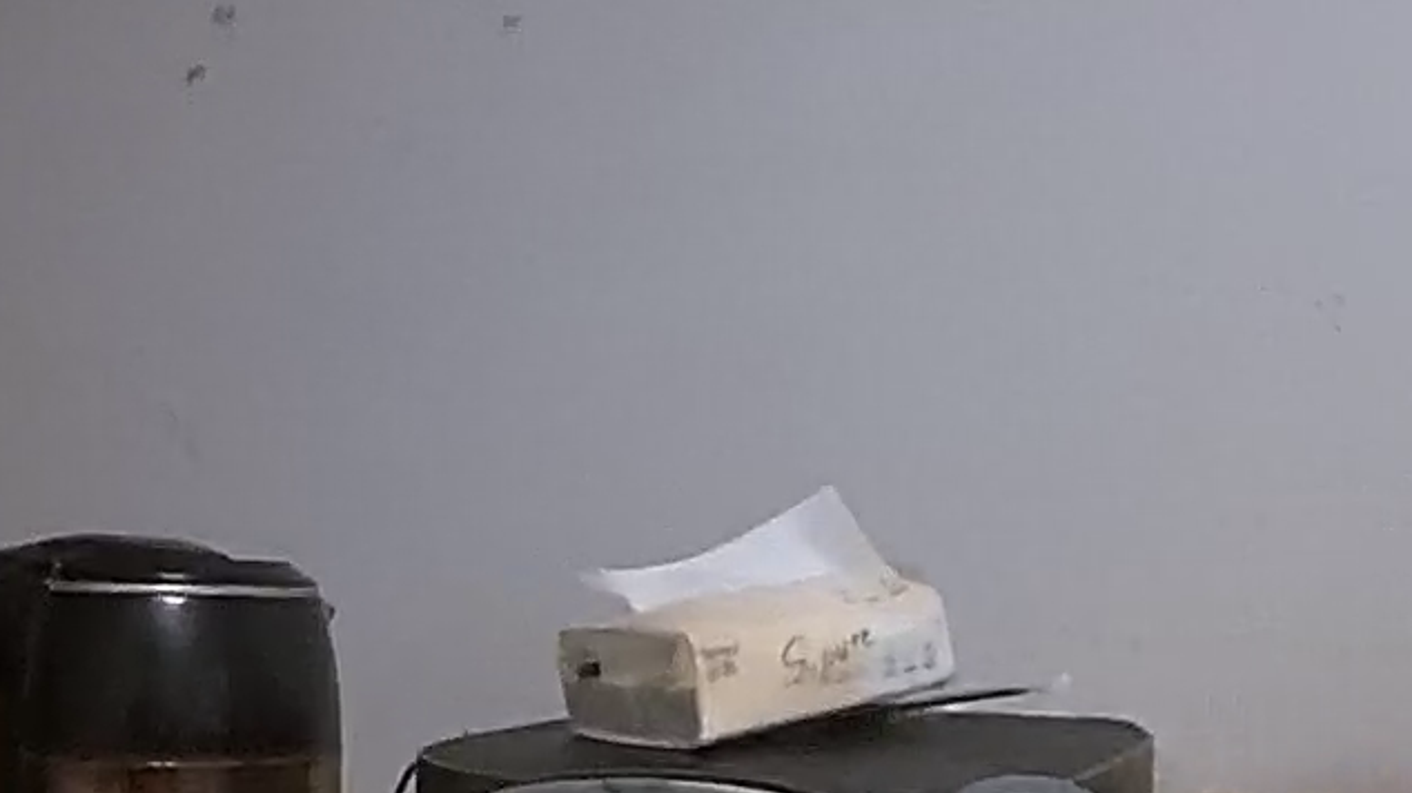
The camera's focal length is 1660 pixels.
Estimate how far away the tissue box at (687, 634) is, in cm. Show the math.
Real span ≈ 13.8 cm
Endpoints: (558, 664), (923, 581)
Span in the image = √((923 - 558)² + (664 - 581)²) = 374 px
Depth = focal length · real span / span in the image = 1660 · 13.8 / 374 = 61.3 cm
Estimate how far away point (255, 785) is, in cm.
64.1
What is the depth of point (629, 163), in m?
1.06
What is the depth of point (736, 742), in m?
0.56
